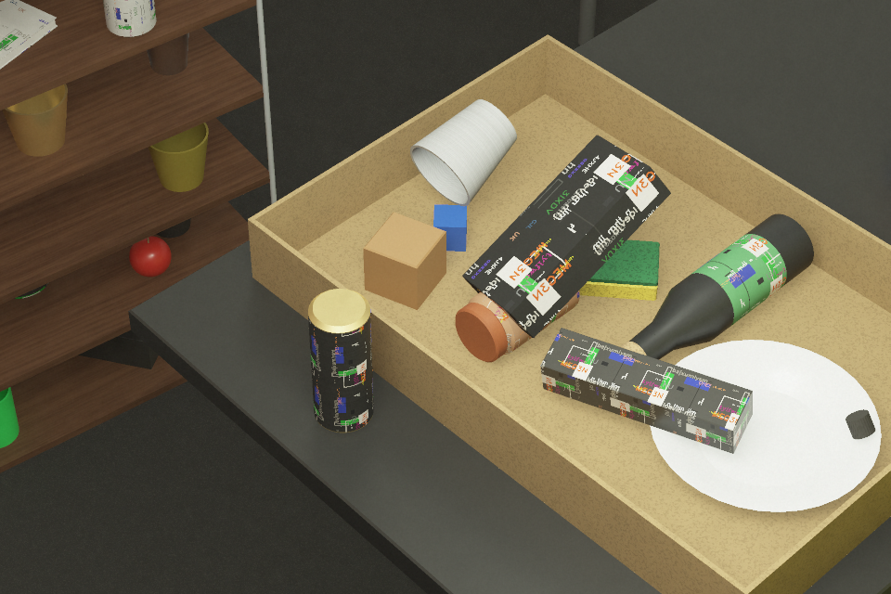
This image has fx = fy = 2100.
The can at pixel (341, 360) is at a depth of 1.79m.
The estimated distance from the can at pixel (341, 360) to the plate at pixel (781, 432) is 0.39m.
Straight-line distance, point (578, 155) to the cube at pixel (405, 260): 0.19m.
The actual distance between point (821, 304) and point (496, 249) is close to 0.32m.
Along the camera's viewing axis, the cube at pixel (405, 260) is 1.93m out.
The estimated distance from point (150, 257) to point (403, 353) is 1.20m.
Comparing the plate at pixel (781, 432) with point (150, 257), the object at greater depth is point (150, 257).
